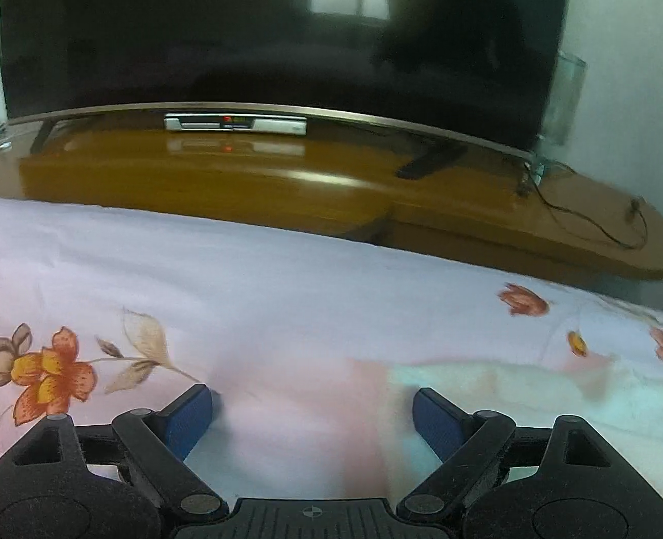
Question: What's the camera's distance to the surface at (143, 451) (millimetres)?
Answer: 73

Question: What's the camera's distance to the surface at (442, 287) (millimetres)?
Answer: 219

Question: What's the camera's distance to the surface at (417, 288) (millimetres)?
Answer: 215

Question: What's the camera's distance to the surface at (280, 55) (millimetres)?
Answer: 563

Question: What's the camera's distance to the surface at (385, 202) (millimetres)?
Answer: 505

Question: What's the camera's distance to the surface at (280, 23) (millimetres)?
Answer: 529

